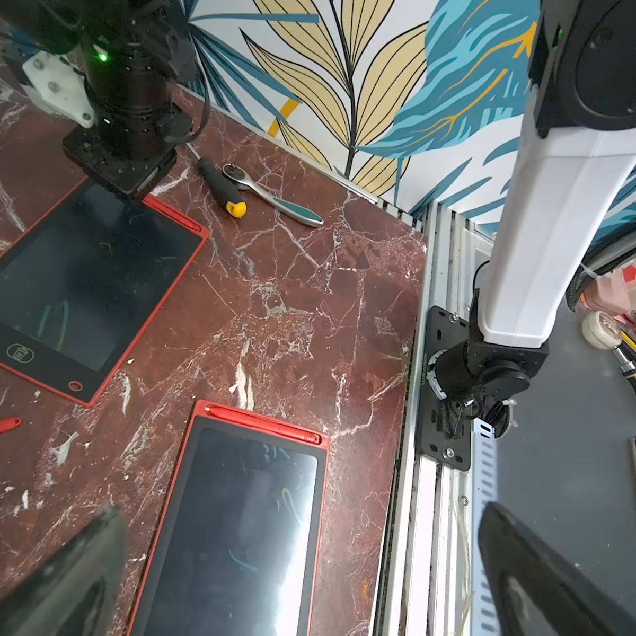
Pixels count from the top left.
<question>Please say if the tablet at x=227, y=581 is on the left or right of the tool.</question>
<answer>Left.</answer>
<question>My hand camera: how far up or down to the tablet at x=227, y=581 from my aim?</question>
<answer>22.9 cm down.</answer>
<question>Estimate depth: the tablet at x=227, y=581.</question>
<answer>29.5 cm.</answer>
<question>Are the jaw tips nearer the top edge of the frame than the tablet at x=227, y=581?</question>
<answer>Yes.</answer>
